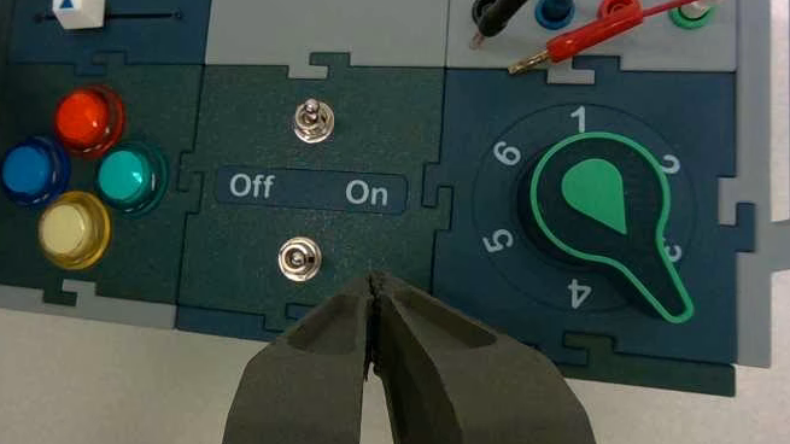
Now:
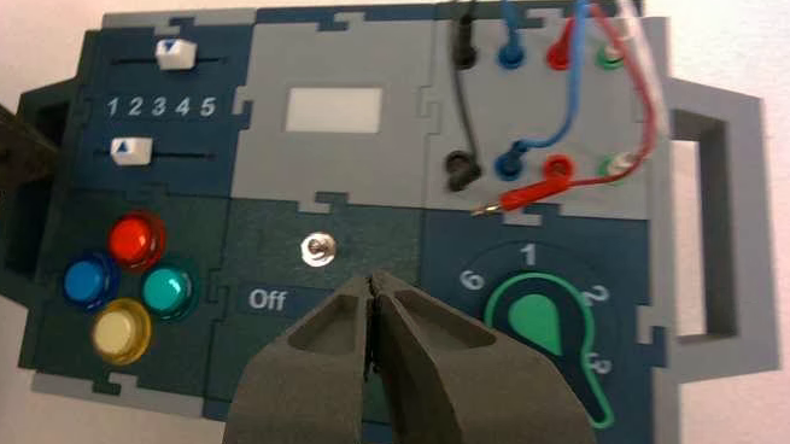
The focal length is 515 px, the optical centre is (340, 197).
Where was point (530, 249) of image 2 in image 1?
[580, 113]
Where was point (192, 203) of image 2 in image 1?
[156, 73]
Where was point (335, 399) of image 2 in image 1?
on the gripper
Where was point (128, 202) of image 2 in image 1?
[78, 75]
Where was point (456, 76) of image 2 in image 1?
out of view
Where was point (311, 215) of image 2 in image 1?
[305, 81]
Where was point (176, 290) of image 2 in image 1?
[139, 177]
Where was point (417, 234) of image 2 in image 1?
[438, 100]
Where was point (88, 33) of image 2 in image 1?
out of view
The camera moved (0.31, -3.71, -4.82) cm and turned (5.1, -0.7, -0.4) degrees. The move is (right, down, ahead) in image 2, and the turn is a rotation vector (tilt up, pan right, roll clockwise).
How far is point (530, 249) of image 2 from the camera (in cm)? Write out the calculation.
Same point in image 1: (580, 113)
Lens distortion: small
Without the rotation = (580, 113) rotated by (-5.1, 0.7, 0.4) degrees = (586, 161)
Shift in y = 161 - 249 = -88 px
Pixels from centre = 161 - 197 = -36 px
Depth = (focal length * move down - pixels from centre * move ahead) / shift = (515 * (-3.71) - (-36) * (-4.82)) / (-88) = (-1910.65 - 173.52) / (-88) = -2084.17 / (-88) = 23.7 cm
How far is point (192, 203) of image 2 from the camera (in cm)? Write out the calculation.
Same point in image 1: (156, 73)
Lens distortion: small
Without the rotation = (156, 73) rotated by (-5.1, 0.7, 0.4) degrees = (167, 120)
Shift in y = 120 - 203 = -83 px
Pixels from centre = 120 - 197 = -77 px
Depth = (focal length * move down - pixels from centre * move ahead) / shift = (515 * (-3.71) - (-77) * (-4.82)) / (-83) = (-1910.65 - 371.14) / (-83) = -2281.79 / (-83) = 27.5 cm
